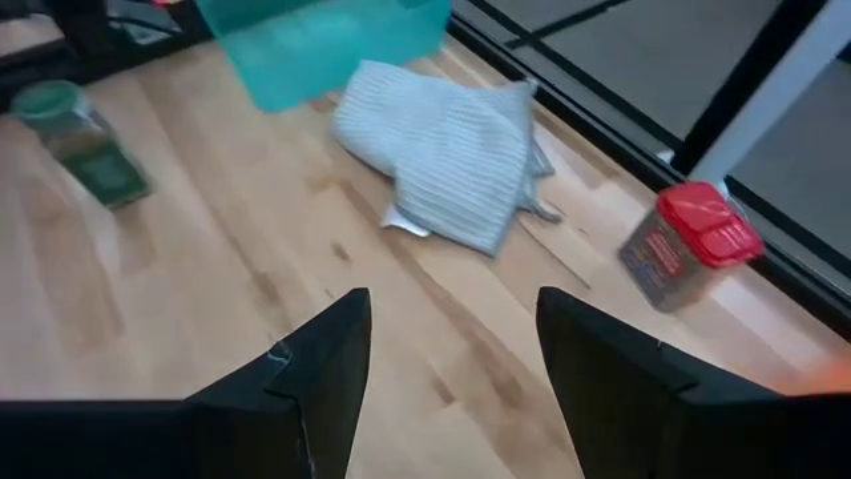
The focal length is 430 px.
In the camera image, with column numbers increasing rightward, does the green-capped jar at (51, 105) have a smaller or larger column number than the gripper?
Smaller.
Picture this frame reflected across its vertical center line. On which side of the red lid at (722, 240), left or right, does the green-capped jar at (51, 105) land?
Right.
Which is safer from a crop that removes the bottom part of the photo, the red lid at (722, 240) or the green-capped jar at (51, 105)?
The green-capped jar.
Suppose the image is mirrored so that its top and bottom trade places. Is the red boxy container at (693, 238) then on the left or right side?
Right.
